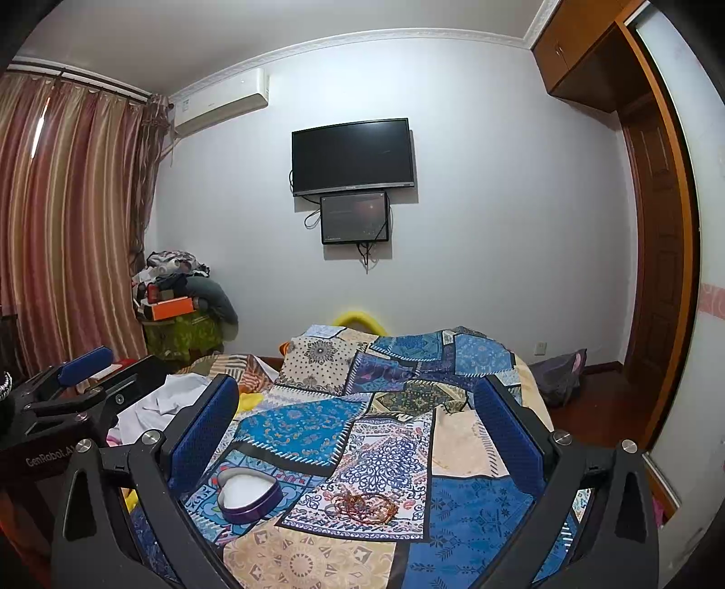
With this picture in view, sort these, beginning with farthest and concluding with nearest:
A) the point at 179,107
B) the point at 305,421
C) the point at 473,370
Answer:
the point at 179,107 > the point at 473,370 > the point at 305,421

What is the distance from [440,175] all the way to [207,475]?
1720mm

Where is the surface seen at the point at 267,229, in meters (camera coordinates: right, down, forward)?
(-0.566, -0.461, 1.756)

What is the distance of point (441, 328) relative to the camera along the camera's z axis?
1669 millimetres

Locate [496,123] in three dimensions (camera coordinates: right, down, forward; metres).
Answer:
(0.908, -1.122, 1.345)

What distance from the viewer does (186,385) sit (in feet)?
3.158

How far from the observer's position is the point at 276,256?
177.8 centimetres

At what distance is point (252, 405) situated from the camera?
2.425 ft

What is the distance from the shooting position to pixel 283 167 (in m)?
1.657

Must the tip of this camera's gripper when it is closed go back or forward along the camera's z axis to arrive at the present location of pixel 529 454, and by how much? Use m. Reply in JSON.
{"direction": "back", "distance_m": 0.064}

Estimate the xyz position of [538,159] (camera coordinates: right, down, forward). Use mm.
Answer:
(1184, -895, 1334)

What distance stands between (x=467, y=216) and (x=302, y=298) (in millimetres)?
1150

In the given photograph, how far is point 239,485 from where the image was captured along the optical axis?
13.14 inches

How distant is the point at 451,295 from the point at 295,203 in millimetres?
1130

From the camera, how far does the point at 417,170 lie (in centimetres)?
151.2

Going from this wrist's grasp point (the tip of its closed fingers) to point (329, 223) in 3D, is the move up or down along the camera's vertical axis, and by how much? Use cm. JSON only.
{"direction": "up", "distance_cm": 48.4}

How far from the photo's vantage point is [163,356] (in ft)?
5.095

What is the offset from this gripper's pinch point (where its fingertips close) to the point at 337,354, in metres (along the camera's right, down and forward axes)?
(-0.052, 0.140, 0.753)

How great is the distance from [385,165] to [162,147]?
6.550ft

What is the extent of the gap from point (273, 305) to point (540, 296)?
5.818ft

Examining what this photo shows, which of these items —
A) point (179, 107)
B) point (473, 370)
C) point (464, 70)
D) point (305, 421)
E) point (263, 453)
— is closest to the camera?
point (263, 453)

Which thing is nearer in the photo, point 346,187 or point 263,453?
point 263,453

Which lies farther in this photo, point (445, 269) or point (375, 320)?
point (375, 320)

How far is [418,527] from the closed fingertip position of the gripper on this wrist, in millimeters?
260

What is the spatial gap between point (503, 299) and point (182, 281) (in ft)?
6.648

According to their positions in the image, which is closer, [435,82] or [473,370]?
[473,370]

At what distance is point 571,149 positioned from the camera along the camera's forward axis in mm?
1255
